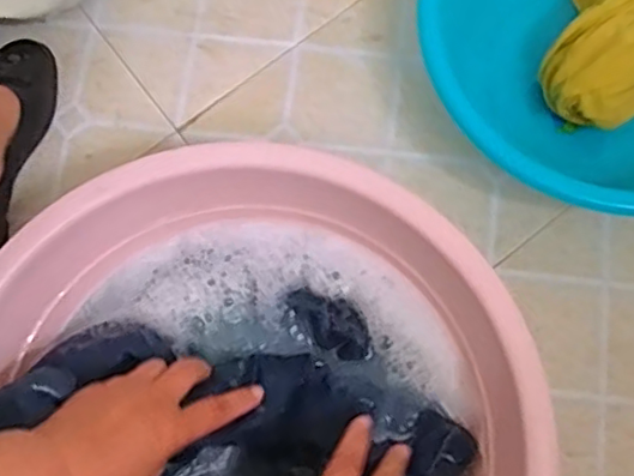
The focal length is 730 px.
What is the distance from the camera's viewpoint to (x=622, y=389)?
0.663 m

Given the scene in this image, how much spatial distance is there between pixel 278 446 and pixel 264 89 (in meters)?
0.366

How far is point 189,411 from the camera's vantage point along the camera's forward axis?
50.0 centimetres

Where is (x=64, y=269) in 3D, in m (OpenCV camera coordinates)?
(-0.191, 0.023, 0.555)

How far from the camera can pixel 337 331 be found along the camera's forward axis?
567mm

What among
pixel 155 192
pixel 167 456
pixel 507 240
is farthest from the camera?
pixel 507 240

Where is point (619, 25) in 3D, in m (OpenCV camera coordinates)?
(0.270, -0.189, 0.647)

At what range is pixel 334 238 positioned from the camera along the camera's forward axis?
58.6 centimetres

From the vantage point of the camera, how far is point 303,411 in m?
0.569

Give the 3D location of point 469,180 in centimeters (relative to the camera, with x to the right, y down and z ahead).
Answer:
(15.0, -5.7, 71.6)

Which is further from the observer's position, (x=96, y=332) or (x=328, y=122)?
(x=328, y=122)

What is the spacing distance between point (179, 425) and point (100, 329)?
12.1 centimetres

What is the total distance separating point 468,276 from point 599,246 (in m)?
0.239

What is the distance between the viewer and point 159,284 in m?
0.595

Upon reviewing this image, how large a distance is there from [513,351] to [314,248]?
0.590ft

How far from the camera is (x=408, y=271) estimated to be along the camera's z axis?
1.878ft

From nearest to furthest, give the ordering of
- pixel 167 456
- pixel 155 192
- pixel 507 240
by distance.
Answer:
1. pixel 167 456
2. pixel 155 192
3. pixel 507 240

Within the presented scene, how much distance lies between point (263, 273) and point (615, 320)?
336 mm

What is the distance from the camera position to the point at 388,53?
2.496 feet

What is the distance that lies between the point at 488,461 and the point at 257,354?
191mm

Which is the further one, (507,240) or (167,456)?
(507,240)

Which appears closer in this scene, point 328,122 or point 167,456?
point 167,456

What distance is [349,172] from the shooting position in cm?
53.1
